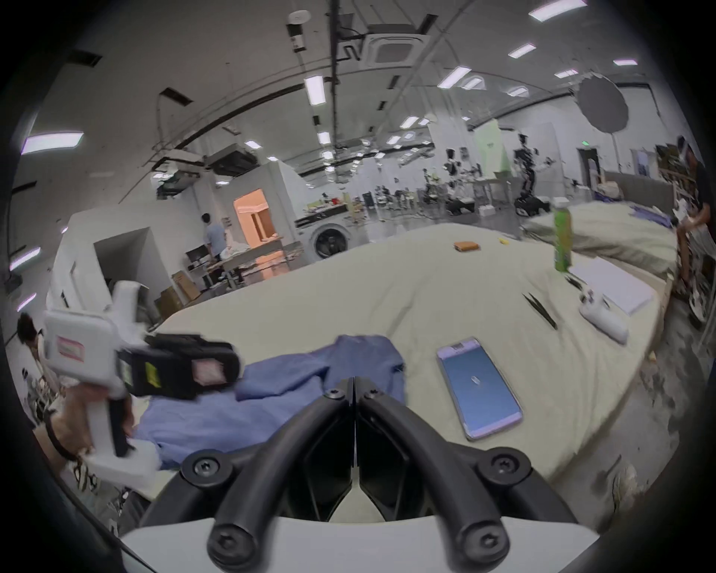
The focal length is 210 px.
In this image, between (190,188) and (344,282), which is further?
(190,188)

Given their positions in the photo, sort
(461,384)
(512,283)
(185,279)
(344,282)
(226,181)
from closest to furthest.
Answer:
(461,384), (512,283), (344,282), (185,279), (226,181)

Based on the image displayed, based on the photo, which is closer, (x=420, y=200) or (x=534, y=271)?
(x=534, y=271)

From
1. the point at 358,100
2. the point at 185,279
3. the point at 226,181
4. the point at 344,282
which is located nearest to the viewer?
the point at 344,282

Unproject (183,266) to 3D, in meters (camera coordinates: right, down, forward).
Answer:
(-5.000, -0.595, 4.716)

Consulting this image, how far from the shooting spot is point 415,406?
0.242 metres

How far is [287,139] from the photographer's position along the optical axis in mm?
7461

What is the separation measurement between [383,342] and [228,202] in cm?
799.4

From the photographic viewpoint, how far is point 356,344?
0.357 meters

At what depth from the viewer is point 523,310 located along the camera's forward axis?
1.047 feet

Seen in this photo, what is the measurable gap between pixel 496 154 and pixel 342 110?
688.9 cm

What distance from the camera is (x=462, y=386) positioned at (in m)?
0.235

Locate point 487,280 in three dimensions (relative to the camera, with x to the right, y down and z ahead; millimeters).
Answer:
(317, -15, 459)

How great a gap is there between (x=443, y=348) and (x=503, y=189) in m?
6.172

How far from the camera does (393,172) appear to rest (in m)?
7.915

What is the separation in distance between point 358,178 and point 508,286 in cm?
871.5

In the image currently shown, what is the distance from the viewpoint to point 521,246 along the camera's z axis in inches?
22.65

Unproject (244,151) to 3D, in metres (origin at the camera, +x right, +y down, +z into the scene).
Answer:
(-3.391, -4.043, 4.911)

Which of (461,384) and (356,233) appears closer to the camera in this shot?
(461,384)

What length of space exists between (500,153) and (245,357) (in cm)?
577.6

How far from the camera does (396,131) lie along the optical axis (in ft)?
24.385

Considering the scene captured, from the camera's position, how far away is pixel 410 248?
2.896 ft

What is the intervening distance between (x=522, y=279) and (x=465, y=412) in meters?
0.375
